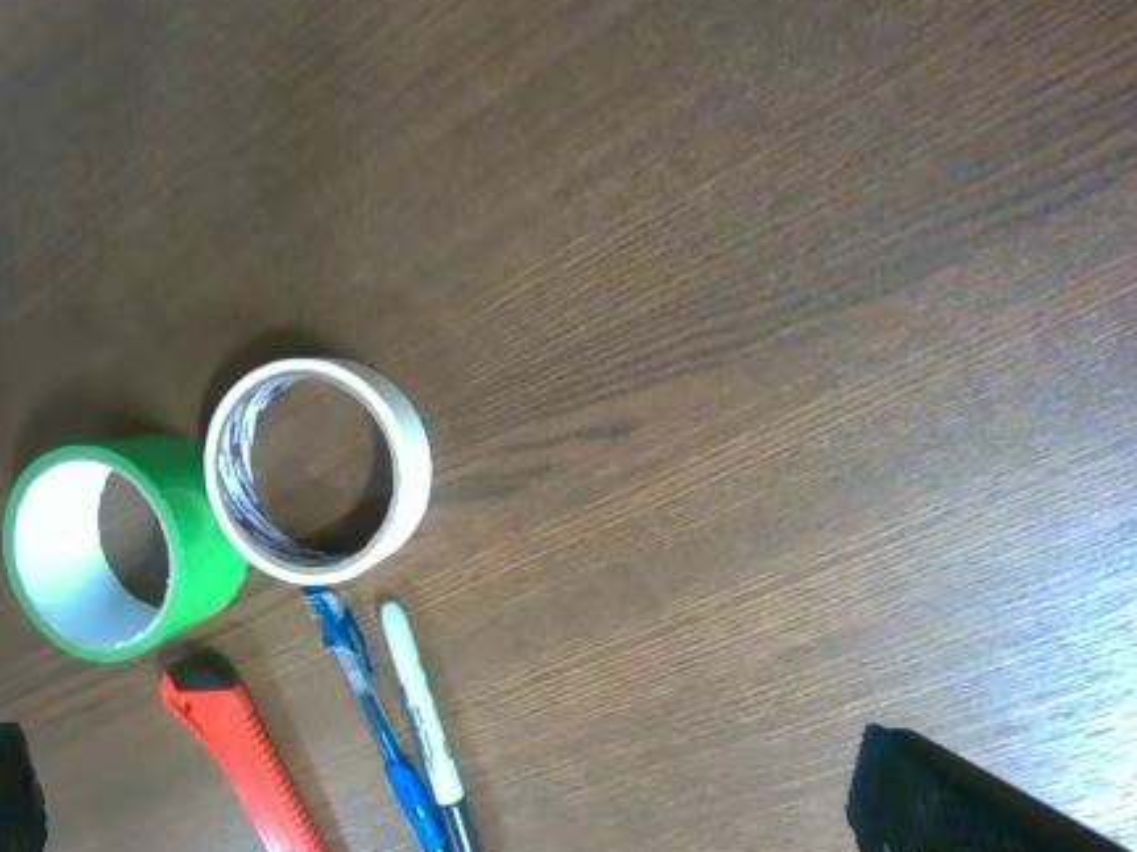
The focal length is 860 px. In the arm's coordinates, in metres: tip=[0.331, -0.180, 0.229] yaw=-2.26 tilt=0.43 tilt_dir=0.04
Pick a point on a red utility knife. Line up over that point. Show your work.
Red utility knife: at (207, 697)
Where the gripper would land: (644, 480)
Offset right in the image ≈ -0.185 m
Offset up in the image ≈ -0.104 m
Image right, in the arm's axes = (cos(yaw), sin(yaw)) = (cos(-2.26), sin(-2.26)) = (-0.636, -0.772)
Image up, in the arm's axes = (-sin(yaw), cos(yaw)) = (0.772, -0.636)
Move = offset right × image right + offset up × image up = -0.185 × (-0.636, -0.772) + (-0.104) × (0.772, -0.636) = (0.037, 0.209) m
New position = tip + move = (0.331, -0.180) + (0.037, 0.209) = (0.368, 0.029) m
Length of the move = √(0.037² + 0.209²) = 0.212 m
Already lined up (within 0.02 m)? 0.212 ≥ 0.02, so no
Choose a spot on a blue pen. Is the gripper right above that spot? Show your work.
Blue pen: at (341, 631)
Where the gripper would land: (644, 480)
Offset right in the image ≈ -0.123 m
Offset up in the image ≈ -0.070 m
Image right, in the arm's axes = (cos(yaw), sin(yaw)) = (cos(-2.26), sin(-2.26)) = (-0.636, -0.772)
Image up, in the arm's axes = (-sin(yaw), cos(yaw)) = (0.772, -0.636)
Move = offset right × image right + offset up × image up = -0.123 × (-0.636, -0.772) + (-0.070) × (0.772, -0.636) = (0.024, 0.139) m
New position = tip + move = (0.331, -0.180) + (0.024, 0.139) = (0.355, -0.041) m
Length of the move = √(0.024² + 0.139²) = 0.141 m
Lined up (within 0.02 m)? 0.141 ≥ 0.02, so no
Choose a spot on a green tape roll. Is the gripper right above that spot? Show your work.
Green tape roll: at (77, 600)
Where the gripper would land: (644, 480)
Offset right in the image ≈ -0.240 m
Offset up in the image ≈ -0.061 m
Image right, in the arm's axes = (cos(yaw), sin(yaw)) = (cos(-2.26), sin(-2.26)) = (-0.636, -0.772)
Image up, in the arm's axes = (-sin(yaw), cos(yaw)) = (0.772, -0.636)
Move = offset right × image right + offset up × image up = -0.240 × (-0.636, -0.772) + (-0.061) × (0.772, -0.636) = (0.106, 0.224) m
New position = tip + move = (0.331, -0.180) + (0.106, 0.224) = (0.437, 0.044) m
Length of the move = √(0.106² + 0.224²) = 0.248 m
Lined up (within 0.02 m)? 0.248 ≥ 0.02, so no
